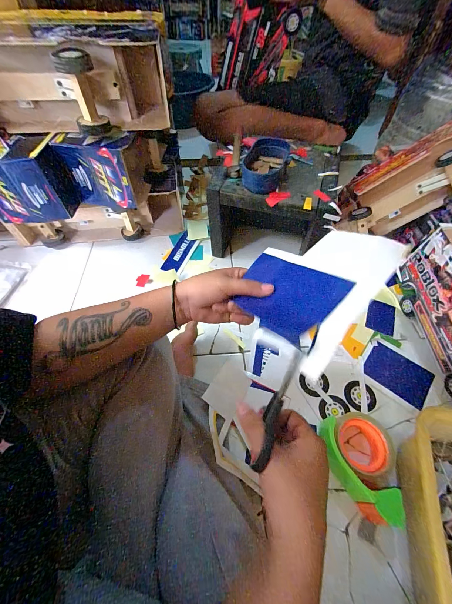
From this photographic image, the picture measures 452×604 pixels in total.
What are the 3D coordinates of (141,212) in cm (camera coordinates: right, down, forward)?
(-24.8, -26.1, 71.6)

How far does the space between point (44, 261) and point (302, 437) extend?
0.775 m

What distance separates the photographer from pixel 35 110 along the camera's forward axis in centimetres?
51.5

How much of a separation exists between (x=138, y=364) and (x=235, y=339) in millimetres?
268

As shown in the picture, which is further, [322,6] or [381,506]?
[322,6]

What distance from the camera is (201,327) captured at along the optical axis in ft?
1.850

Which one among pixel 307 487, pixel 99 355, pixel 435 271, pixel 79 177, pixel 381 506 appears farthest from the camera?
pixel 79 177

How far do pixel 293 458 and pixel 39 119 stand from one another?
2.519 feet

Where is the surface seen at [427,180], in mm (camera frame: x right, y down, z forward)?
(467, -281, 568)

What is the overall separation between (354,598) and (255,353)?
369mm

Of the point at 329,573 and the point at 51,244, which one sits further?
the point at 51,244

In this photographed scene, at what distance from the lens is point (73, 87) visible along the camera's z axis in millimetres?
470

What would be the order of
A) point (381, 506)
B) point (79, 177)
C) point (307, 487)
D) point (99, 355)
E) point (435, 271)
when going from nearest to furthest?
point (307, 487)
point (99, 355)
point (381, 506)
point (435, 271)
point (79, 177)

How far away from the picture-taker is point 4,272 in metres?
0.625

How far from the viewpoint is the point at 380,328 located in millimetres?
574

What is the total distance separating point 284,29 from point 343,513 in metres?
1.190

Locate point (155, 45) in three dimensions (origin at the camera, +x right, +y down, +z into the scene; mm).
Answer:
(-123, -450, 431)

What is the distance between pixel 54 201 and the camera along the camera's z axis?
52.6 cm

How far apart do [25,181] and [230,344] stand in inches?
20.77

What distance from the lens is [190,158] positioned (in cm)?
95.8

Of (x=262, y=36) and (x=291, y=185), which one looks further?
(x=262, y=36)

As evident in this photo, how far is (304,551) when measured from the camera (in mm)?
176

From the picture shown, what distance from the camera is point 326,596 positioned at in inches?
12.99
